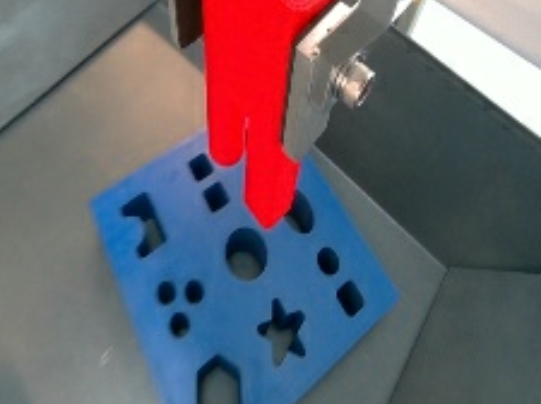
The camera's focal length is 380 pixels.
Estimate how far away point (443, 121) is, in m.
0.374
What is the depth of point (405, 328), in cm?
40.0
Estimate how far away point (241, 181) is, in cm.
40.7
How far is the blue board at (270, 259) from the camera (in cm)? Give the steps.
Real size ≈ 22.2 cm
Edges: (142, 343), (342, 214)
Apparent size = √((342 − 142)² + (343 − 214)²) = 238 px
Depth = focal length × real size / apparent size = 380 × 22.2 / 238 = 35.4 cm
